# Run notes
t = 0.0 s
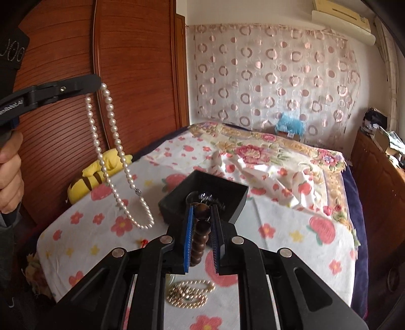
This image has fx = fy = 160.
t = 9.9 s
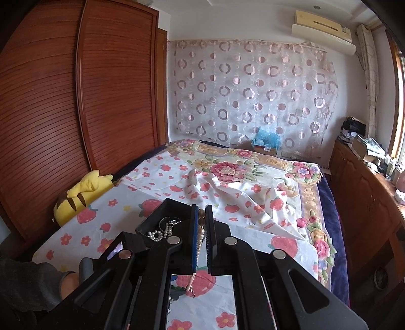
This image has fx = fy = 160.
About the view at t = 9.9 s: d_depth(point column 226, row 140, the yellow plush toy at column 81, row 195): 155.7 cm
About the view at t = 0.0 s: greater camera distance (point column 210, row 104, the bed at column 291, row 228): point column 210, row 104
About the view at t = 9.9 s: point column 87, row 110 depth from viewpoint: 68.7 cm
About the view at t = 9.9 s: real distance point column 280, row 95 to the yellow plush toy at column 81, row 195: 208.3 cm
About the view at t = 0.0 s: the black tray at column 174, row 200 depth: 30.7 cm
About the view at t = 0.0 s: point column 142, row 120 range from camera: 101.4 cm
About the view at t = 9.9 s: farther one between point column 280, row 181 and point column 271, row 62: point column 271, row 62
